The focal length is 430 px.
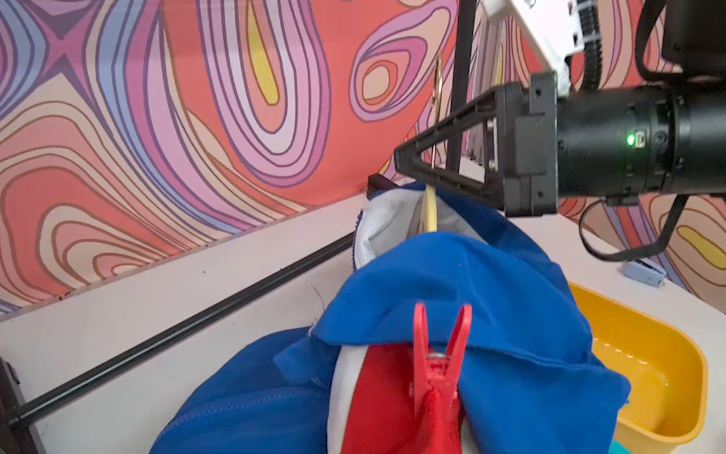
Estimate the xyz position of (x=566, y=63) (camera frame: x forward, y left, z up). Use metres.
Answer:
(0.231, -0.117, 0.088)

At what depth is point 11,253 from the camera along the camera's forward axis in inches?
25.06

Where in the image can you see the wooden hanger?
(430, 206)

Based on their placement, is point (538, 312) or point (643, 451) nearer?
point (538, 312)

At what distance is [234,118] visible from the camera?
711mm

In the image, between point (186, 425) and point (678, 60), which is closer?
point (678, 60)

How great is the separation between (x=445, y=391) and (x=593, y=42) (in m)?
0.190

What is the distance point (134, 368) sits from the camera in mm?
547

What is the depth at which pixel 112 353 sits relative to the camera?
0.571 meters

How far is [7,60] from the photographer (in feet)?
1.842

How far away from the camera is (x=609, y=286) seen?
60.5cm

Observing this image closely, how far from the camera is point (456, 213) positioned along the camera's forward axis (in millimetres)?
285

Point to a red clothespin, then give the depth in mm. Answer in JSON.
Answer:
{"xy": [439, 360], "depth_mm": 194}

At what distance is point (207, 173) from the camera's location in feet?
2.378

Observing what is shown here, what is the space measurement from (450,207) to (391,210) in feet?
0.178

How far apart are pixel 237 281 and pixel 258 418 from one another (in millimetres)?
385

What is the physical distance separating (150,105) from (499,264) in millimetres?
574

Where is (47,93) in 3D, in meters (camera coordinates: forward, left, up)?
(0.590, 0.360, 0.145)

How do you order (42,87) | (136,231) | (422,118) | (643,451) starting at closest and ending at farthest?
1. (643,451)
2. (42,87)
3. (136,231)
4. (422,118)
